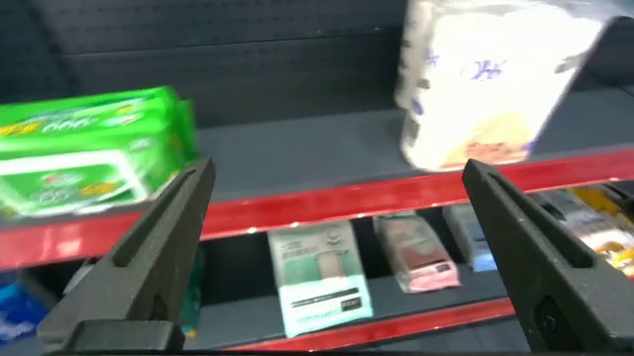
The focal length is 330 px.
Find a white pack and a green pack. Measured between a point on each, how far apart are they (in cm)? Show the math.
White pack: pixel (486, 80), depth ≈ 29.4 cm
Green pack: pixel (89, 148), depth ≈ 26.9 cm
Difference across the image ≈ 34.9 cm
Depth difference = 29.4 - 26.9 = 2.5 cm
Straight-line distance = sqrt(difference across the image^2 + depth difference^2) = sqrt(34.9^2 + 2.5^2) = 35.0 cm
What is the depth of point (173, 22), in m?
0.479
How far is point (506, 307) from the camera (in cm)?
72.0
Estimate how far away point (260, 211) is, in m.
0.349
